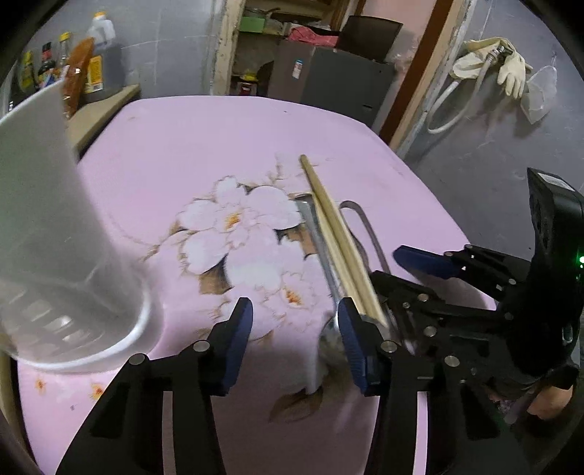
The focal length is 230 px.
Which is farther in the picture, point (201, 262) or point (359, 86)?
point (359, 86)

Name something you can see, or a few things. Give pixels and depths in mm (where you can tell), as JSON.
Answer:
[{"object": "chopsticks", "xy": [336, 234], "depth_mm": 183}, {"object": "white utensil holder", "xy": [55, 238]}, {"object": "blurred spoon", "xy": [327, 340], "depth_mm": 128}]

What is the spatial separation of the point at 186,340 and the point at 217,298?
3.3 centimetres

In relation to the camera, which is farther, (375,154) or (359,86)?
(359,86)

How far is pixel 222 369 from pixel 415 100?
96.7 centimetres

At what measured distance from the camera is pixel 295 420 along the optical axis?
0.310 feet

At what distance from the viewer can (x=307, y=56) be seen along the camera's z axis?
725 millimetres

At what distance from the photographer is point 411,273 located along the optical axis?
0.177 metres

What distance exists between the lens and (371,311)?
144mm

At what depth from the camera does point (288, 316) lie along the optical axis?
0.429ft

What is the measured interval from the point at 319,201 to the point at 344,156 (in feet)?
0.355

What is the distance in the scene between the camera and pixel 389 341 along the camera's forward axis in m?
0.076

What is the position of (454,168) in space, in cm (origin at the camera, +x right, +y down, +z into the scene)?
(62.5, -30.3, 66.4)

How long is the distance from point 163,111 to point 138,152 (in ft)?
0.381

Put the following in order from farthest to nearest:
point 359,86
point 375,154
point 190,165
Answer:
point 359,86
point 375,154
point 190,165

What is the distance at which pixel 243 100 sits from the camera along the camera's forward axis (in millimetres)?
309

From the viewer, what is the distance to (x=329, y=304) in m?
0.144

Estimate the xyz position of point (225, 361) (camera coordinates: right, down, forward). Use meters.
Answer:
(-0.024, 0.042, 0.071)
